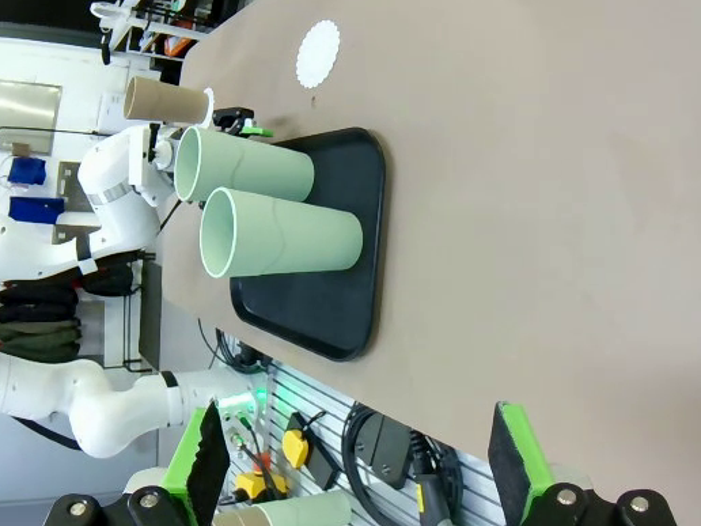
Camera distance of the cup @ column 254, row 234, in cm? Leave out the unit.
44.2
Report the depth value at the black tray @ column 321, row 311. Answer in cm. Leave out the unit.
59.8
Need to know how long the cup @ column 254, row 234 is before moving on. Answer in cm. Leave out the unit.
17.3
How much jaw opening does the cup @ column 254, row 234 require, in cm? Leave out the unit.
7.1
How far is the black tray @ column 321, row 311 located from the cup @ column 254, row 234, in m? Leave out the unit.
0.184
